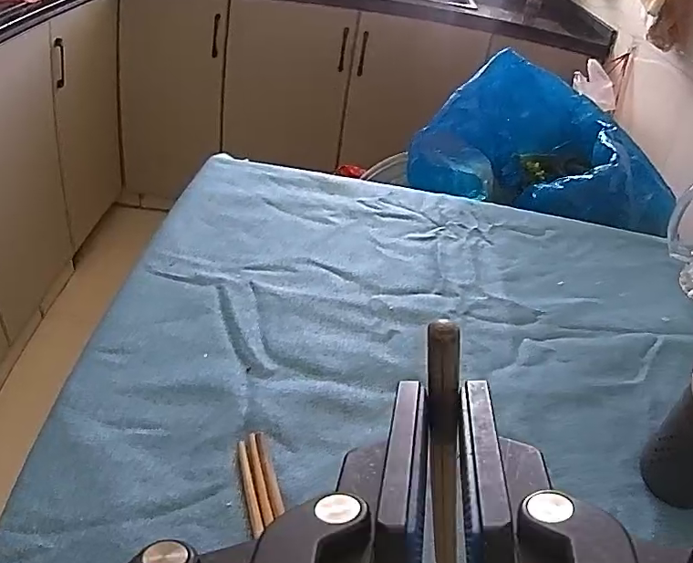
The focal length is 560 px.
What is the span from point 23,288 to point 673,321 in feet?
4.536

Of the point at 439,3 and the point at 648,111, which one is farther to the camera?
the point at 439,3

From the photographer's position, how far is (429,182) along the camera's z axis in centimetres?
83.1

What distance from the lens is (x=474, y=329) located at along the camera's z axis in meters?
0.488

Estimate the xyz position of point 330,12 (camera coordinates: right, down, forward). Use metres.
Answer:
(-0.064, -0.718, 1.387)

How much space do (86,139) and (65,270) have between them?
37.6 centimetres

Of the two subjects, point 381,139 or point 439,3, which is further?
point 381,139

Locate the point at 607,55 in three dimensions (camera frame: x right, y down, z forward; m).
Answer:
(0.711, -0.634, 1.344)

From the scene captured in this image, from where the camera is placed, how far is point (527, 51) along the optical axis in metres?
1.392

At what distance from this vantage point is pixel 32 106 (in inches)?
44.46

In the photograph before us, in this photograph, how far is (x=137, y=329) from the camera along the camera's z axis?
1.428 feet

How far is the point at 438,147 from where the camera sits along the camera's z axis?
0.831 m

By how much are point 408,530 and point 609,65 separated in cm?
156.4

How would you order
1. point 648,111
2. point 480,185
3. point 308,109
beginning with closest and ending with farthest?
point 480,185
point 648,111
point 308,109

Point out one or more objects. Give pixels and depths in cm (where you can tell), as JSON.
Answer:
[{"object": "wooden chopstick", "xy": [447, 556]}, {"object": "blue-clothed table", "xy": [285, 282], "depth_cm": 50.9}]

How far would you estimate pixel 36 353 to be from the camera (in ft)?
4.252

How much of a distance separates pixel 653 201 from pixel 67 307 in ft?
4.744

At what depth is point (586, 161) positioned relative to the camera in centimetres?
86.4
